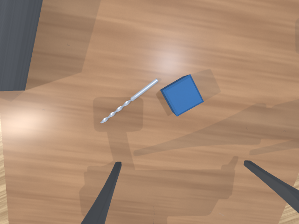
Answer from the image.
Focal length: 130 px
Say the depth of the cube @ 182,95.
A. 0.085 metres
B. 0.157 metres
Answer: A
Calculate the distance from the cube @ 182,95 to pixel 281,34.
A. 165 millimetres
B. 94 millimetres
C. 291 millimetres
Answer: B
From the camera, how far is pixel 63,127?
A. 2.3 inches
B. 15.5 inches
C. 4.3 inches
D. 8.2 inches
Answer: C
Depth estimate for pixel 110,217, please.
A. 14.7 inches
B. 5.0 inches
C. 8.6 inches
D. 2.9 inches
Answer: B
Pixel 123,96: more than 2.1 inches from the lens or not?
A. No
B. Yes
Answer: B
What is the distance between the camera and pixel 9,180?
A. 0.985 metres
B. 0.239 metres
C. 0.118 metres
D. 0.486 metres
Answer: C
